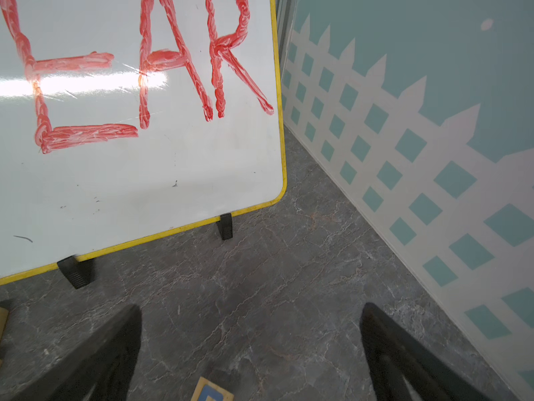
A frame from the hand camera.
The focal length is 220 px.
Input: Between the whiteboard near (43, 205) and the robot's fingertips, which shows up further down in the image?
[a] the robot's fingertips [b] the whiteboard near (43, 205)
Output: a
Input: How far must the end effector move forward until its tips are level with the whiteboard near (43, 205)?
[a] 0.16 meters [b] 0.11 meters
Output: b
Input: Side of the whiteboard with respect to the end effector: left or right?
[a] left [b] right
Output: a
